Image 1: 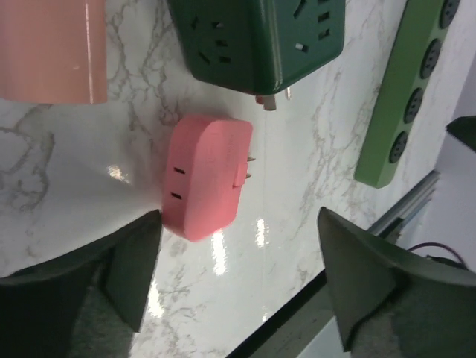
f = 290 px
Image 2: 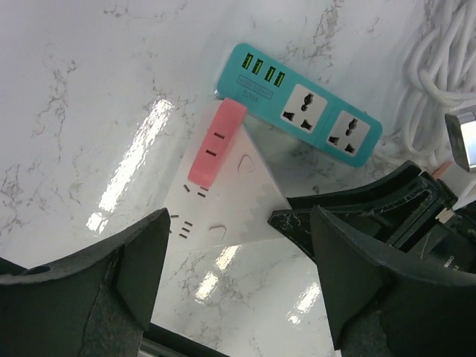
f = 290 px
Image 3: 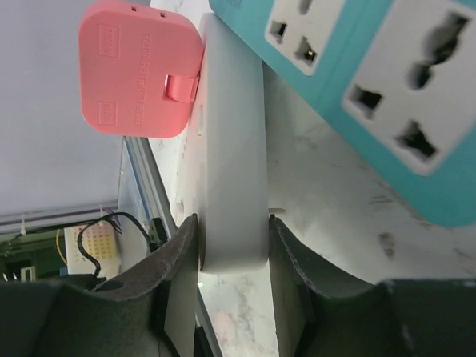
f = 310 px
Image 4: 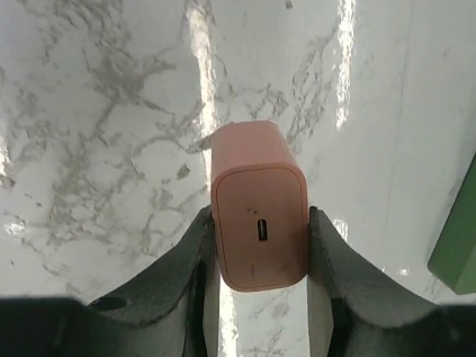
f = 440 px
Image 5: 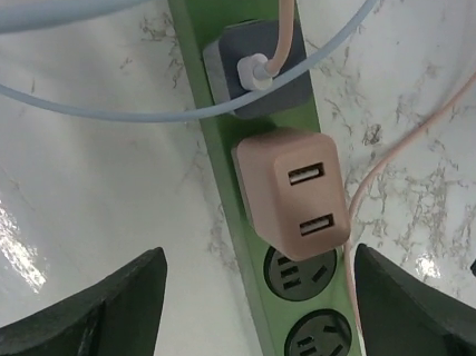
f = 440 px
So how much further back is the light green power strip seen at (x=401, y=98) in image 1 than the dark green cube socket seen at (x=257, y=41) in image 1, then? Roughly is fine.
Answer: The light green power strip seen at (x=401, y=98) in image 1 is 0.19 meters farther back.
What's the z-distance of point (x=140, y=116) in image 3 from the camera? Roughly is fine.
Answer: Roughly 0.17 meters from the viewpoint.
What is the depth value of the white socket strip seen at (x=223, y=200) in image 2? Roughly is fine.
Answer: The depth is 0.25 meters.
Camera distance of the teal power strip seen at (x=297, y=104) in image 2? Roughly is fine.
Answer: Close to 0.26 meters.
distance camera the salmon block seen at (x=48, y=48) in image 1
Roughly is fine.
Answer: 0.07 meters, roughly.
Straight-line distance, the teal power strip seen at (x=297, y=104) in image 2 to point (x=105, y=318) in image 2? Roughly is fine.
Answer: About 0.22 meters apart.
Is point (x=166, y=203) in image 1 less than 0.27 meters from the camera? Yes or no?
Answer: yes
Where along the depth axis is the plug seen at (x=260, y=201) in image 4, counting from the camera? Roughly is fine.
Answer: About 0.12 meters from the camera.
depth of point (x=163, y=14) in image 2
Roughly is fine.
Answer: Roughly 0.25 meters from the viewpoint.
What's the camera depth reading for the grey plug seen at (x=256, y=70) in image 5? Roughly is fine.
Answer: I'd say 0.13 meters.
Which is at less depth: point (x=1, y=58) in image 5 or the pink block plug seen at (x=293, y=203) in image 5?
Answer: The nearer one is the pink block plug seen at (x=293, y=203) in image 5.
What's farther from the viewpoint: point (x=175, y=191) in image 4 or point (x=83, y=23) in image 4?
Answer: It would be point (x=175, y=191) in image 4.
